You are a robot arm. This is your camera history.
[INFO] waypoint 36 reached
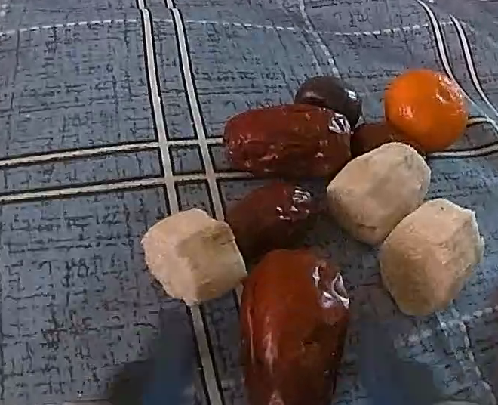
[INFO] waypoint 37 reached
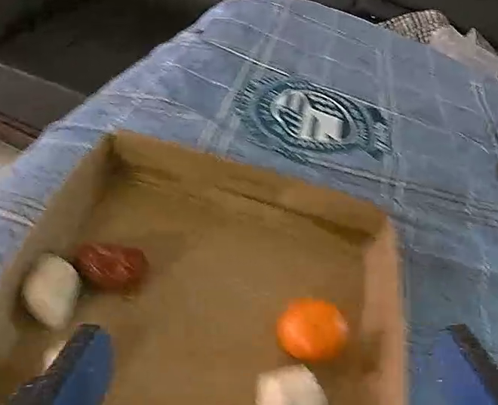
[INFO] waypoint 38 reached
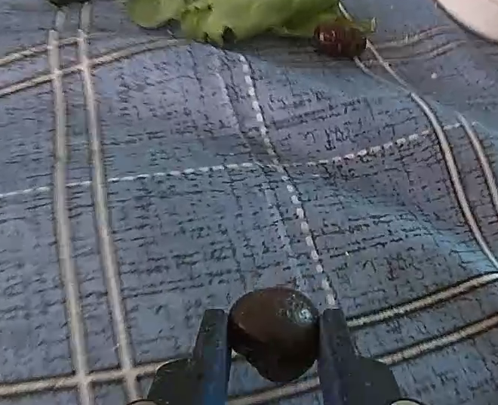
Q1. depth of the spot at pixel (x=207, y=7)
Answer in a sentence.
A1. The depth is 225 millimeters.

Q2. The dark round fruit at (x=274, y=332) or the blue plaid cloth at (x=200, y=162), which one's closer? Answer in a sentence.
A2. The dark round fruit sits closer.

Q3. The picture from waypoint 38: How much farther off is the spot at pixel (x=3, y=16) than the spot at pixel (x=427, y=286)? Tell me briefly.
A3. by 82 millimeters

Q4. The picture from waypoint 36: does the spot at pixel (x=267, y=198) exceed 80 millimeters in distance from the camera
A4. Yep

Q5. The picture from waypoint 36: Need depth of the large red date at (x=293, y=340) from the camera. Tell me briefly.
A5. Around 104 millimeters.

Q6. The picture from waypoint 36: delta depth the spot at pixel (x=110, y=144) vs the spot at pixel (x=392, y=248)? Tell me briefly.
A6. 27 millimeters.

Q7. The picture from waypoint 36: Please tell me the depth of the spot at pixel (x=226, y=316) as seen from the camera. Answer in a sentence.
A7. The spot at pixel (x=226, y=316) sits about 131 millimeters away.

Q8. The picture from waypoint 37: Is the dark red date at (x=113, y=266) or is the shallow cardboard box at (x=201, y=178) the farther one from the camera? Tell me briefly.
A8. The shallow cardboard box.

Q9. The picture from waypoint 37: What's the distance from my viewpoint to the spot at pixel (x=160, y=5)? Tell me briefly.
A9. 1319 millimeters, roughly.

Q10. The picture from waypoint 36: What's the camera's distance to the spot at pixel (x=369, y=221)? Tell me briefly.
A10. About 140 millimeters.

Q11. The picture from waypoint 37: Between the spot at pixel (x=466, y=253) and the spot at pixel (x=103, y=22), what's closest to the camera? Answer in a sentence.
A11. The spot at pixel (x=466, y=253) is in front.

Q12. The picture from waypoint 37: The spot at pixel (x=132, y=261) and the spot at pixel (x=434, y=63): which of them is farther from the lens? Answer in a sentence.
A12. That's the spot at pixel (x=434, y=63).

